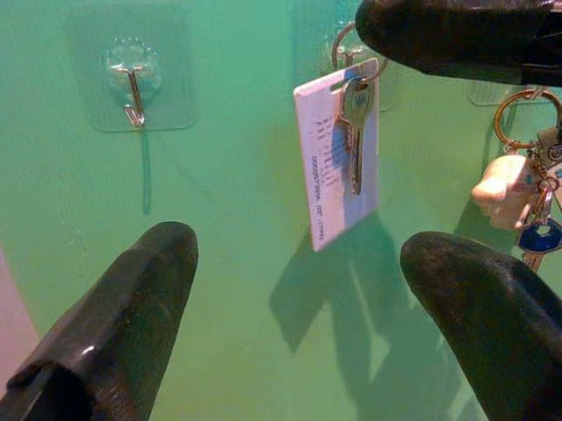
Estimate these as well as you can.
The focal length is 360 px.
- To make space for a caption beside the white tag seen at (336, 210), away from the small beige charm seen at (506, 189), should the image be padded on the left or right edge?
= left
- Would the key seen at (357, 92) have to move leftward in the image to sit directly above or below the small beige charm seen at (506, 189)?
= no
